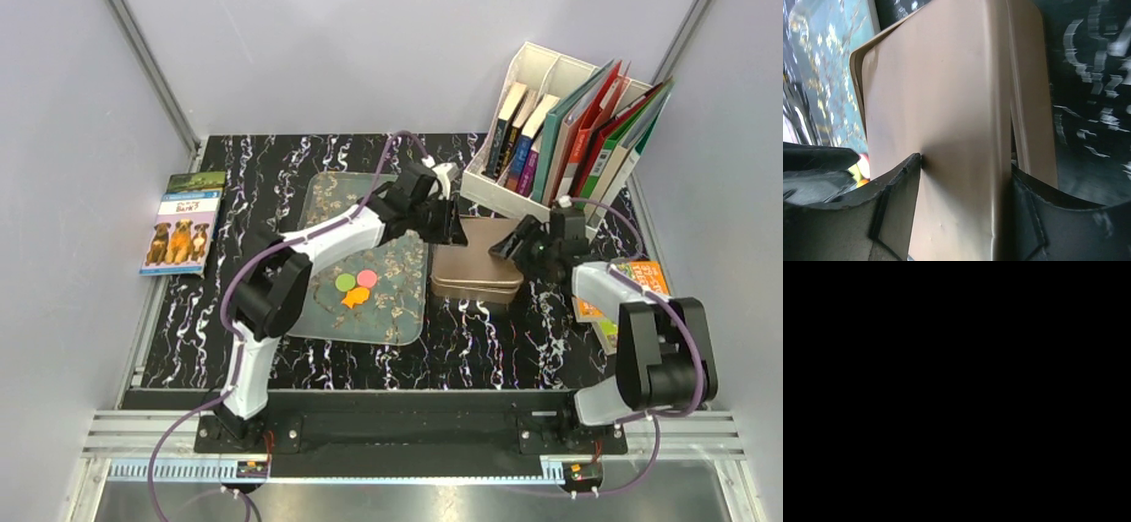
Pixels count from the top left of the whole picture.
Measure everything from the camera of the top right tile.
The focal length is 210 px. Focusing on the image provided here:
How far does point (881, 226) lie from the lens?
0.07 m

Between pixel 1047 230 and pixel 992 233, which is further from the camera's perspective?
pixel 992 233

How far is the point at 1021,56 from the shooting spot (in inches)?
4.69

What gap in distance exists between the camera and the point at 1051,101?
0.520 feet

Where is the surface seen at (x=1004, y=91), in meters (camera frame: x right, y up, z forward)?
(0.021, 0.019, 0.097)

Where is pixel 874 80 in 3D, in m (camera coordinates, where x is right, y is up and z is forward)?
(-0.073, 0.046, 0.185)

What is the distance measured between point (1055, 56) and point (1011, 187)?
0.333ft

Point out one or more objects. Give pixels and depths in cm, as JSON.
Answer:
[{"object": "lid", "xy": [935, 92], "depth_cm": 12.7}]

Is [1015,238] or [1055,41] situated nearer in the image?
[1015,238]

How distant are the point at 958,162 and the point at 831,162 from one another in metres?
0.11

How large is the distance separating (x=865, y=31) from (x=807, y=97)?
1.052 feet

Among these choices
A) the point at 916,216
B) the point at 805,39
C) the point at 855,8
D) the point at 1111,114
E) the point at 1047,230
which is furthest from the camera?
the point at 805,39

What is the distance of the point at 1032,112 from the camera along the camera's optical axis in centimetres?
13.0

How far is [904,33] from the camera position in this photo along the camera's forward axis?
0.470ft

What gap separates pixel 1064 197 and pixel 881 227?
0.217ft

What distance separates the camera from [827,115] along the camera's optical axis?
0.44 metres

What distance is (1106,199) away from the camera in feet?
0.49

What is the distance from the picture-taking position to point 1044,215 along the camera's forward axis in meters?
0.06
